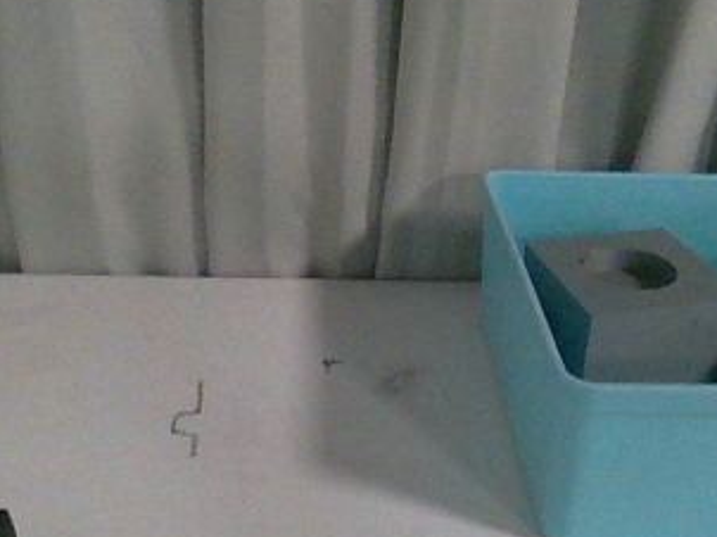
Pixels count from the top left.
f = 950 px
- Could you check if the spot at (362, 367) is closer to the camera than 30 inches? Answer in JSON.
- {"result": true}
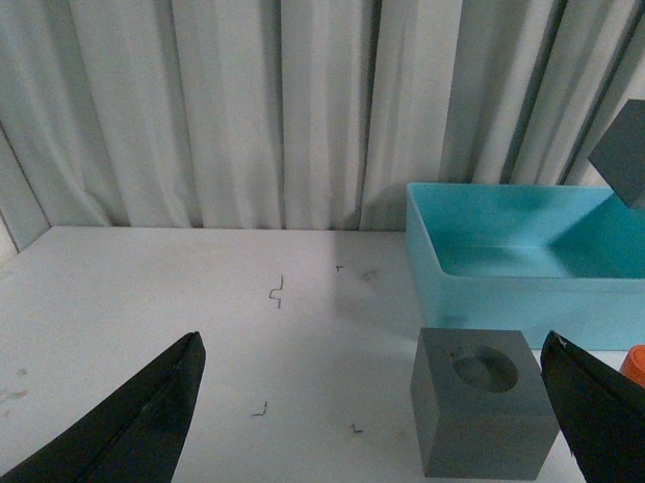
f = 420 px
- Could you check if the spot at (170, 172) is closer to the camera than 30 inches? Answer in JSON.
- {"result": true}
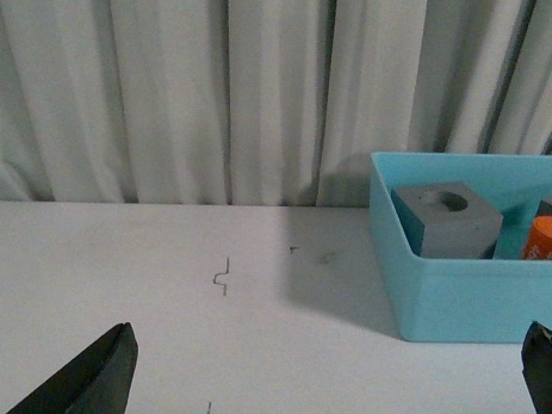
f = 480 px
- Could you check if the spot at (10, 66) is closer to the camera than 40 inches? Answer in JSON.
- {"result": true}
